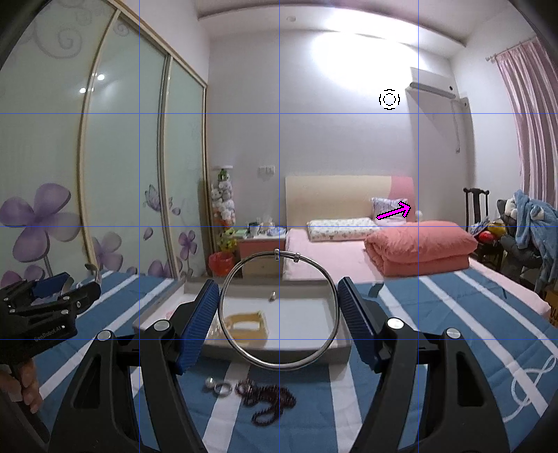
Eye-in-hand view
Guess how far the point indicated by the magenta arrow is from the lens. That's 2.10 m.
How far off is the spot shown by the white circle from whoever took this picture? Maybe 2.00 m.
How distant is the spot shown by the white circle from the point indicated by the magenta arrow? The distance is about 1.33 m.
